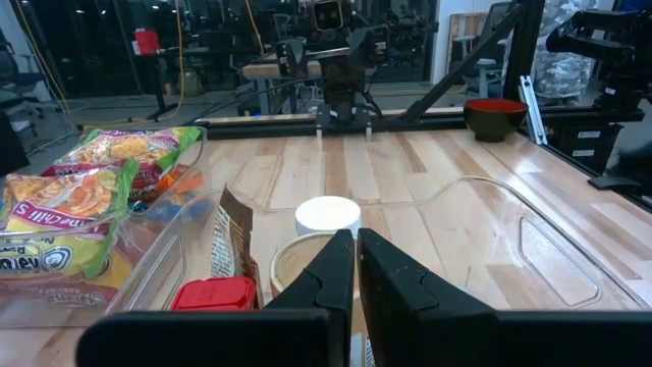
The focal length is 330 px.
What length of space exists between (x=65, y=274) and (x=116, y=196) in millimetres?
75

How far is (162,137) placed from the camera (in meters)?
0.411

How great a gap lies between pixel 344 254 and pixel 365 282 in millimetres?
13

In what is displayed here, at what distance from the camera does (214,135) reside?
2.481ft

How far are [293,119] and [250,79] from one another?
1359 mm

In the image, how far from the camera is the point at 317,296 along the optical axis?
62mm

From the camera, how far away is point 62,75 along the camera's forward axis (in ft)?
14.592

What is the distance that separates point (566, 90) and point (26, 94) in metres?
5.690

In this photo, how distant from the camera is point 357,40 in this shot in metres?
0.488

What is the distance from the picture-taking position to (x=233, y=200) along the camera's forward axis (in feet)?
0.779

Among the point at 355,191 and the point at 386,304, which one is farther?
the point at 355,191

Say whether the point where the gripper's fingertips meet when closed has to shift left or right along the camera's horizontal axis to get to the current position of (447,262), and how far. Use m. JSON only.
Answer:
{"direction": "right", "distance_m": 0.116}

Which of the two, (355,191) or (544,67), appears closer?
(355,191)

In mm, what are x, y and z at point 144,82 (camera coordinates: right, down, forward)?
(-2580, -1470, 4591)

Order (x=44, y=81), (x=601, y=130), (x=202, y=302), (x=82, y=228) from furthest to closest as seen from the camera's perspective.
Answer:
(x=44, y=81) → (x=601, y=130) → (x=82, y=228) → (x=202, y=302)

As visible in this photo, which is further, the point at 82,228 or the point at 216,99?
the point at 216,99

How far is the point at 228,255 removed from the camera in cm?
23.0

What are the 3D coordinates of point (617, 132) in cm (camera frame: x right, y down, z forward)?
(64.4, -12.2, 72.4)

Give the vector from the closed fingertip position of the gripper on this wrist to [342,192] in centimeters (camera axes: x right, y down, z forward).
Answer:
(1.2, -1.1, 38.8)

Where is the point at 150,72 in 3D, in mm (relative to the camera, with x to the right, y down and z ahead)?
(-2463, -1578, 4534)

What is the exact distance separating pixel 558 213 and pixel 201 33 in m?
4.858

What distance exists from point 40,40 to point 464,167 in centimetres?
574.4

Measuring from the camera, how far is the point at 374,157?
2.006 feet

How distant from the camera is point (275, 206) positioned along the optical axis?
0.470 metres

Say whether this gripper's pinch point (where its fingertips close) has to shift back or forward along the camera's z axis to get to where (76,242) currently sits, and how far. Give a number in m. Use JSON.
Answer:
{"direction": "forward", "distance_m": 0.158}

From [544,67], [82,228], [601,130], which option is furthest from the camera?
[544,67]

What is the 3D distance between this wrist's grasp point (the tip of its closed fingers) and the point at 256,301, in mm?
130
